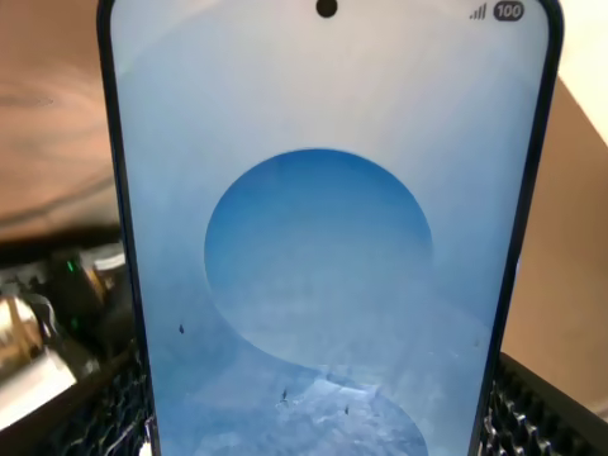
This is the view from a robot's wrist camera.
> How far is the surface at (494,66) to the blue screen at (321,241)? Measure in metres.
~0.041 metres
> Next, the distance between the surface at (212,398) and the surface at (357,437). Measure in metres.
Around 0.033 metres.
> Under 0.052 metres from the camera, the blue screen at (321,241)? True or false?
False
